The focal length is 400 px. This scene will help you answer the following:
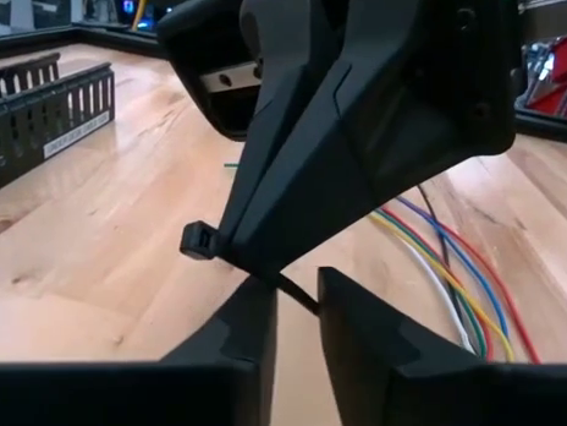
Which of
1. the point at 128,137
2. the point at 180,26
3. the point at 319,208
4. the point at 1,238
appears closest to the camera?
the point at 319,208

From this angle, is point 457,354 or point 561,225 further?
point 561,225

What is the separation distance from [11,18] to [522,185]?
93.22 inches

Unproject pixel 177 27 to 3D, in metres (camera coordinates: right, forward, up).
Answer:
(-0.045, 0.165, 0.078)

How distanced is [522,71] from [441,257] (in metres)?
0.145

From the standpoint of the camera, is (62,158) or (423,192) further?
(423,192)

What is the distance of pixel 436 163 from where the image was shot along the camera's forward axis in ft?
0.383

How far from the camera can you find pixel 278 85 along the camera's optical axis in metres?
0.111

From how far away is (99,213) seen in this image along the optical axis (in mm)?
220

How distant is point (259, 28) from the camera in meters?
0.125

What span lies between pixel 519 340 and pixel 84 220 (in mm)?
232

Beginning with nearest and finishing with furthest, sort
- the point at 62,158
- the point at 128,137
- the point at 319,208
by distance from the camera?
the point at 319,208, the point at 62,158, the point at 128,137

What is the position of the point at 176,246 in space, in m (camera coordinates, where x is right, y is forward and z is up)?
(-0.057, 0.208, -0.018)

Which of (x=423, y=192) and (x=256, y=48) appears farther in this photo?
(x=423, y=192)

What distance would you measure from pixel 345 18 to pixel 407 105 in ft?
0.115

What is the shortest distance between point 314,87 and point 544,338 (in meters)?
0.181

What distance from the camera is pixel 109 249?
0.195 m

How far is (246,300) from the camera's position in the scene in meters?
0.080

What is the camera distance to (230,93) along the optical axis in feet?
0.603

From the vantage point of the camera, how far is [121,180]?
0.258m

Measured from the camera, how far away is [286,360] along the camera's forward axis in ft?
0.517

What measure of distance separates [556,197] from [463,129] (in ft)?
1.078

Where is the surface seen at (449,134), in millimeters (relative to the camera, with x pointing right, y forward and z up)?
(48, 118, 23)
